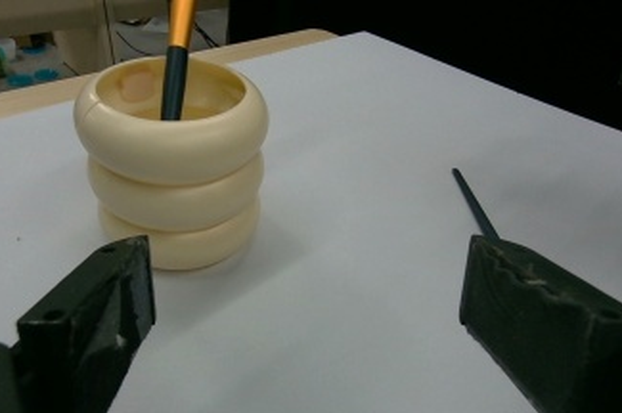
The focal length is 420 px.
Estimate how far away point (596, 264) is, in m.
0.30
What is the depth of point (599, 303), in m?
0.07
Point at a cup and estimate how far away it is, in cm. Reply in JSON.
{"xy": [175, 171], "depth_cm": 20.0}
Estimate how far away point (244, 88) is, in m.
0.23
